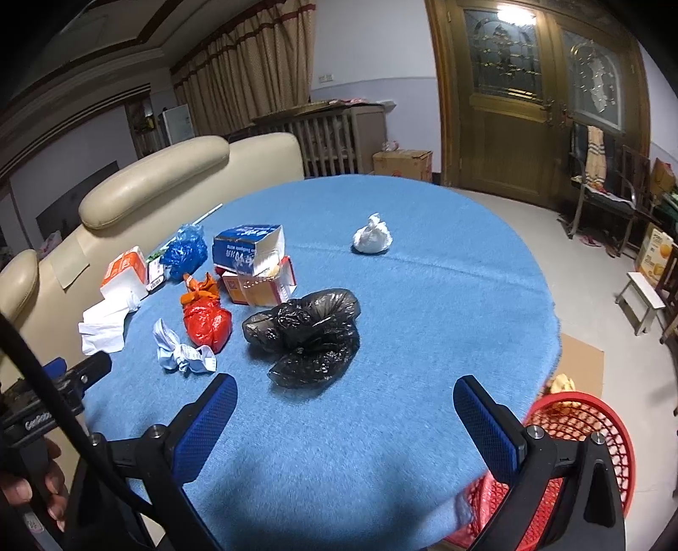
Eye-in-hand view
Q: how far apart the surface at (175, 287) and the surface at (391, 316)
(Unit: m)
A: 0.375 m
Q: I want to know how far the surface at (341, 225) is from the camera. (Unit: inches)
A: 18.5 in
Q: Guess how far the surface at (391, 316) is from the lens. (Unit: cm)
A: 28.2 cm
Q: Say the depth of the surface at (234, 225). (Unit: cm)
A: 56.4 cm
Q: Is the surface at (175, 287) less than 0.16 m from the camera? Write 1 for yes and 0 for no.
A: 0
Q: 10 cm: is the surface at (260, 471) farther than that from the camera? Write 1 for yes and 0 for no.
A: 1
